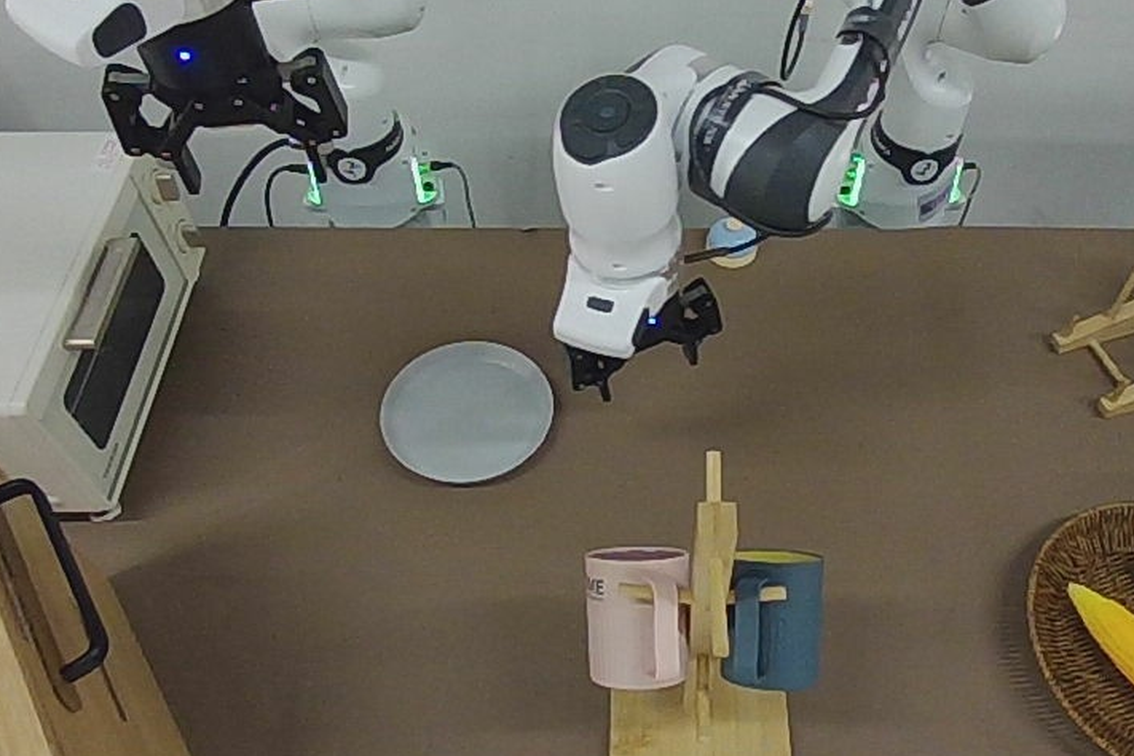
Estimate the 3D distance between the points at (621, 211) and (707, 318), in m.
0.237
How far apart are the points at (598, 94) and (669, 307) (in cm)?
21.2
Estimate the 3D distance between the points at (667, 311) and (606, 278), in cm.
8.9
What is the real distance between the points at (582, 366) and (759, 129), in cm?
28.9
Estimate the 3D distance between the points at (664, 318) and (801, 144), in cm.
21.2
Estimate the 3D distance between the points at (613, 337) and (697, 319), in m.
0.188
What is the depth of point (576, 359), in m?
0.872
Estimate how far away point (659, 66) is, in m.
0.716
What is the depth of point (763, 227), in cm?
71.7
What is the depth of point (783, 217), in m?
0.706
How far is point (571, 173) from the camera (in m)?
0.674
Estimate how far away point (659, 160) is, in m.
0.680
